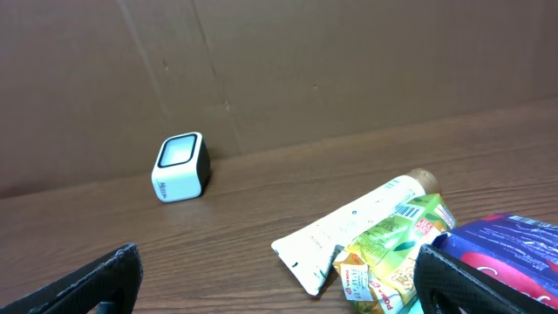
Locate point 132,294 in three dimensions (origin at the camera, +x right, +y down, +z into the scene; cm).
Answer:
(-4.7, 4.5, 9.1)

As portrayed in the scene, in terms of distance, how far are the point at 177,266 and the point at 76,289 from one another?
0.337 m

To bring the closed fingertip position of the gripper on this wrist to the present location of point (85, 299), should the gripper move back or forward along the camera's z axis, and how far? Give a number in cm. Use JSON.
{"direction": "back", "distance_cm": 2.6}

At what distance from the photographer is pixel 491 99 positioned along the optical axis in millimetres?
555

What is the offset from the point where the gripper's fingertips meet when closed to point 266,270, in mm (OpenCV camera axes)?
(-11, 100, 235)

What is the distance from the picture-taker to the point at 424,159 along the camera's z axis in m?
0.461

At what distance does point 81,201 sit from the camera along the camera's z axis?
25.12 inches

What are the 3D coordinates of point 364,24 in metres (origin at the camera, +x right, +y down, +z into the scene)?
(0.163, -0.240, 0.517)

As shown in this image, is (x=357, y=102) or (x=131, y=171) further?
(x=131, y=171)

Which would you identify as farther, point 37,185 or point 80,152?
point 37,185

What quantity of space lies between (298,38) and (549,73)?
474 millimetres

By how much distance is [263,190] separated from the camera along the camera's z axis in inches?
19.38

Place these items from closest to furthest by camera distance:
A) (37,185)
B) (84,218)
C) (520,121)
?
(520,121), (84,218), (37,185)

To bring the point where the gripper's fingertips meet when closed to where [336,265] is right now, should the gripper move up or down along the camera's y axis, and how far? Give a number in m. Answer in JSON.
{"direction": "down", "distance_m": 0.066}

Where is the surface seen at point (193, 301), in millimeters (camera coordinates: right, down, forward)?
(-92, 164, 316)

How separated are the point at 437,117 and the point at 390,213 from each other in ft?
1.184

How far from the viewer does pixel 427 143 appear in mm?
504

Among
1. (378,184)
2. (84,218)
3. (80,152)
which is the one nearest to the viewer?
(378,184)

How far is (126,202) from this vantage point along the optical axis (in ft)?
1.895

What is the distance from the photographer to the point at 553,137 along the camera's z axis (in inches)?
16.97

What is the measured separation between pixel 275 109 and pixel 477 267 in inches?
18.63

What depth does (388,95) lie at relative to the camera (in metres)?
0.569

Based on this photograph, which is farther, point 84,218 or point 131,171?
point 131,171

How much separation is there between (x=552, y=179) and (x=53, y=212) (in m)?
0.887

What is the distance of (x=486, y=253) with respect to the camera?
0.184 metres

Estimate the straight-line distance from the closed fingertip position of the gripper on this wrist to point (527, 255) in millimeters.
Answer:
189

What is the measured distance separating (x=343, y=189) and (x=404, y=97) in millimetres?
263
